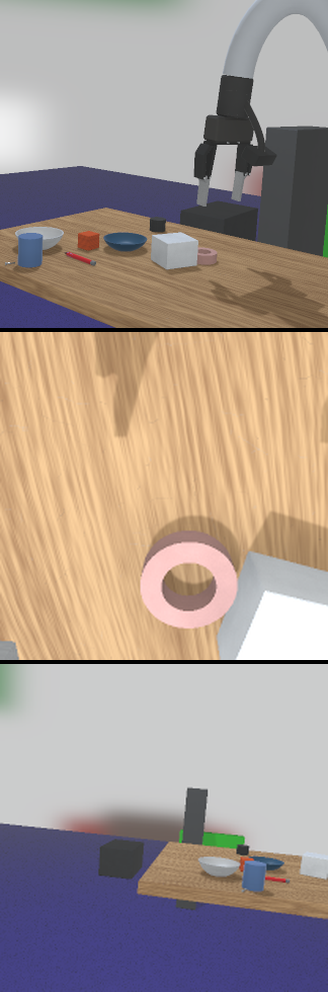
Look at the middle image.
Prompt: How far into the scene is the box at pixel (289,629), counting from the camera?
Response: 18.9 centimeters

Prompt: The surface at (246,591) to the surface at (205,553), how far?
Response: 3.2 centimeters

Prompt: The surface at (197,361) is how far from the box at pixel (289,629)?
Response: 15.1 centimeters

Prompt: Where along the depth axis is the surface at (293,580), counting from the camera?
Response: 20.7 centimeters

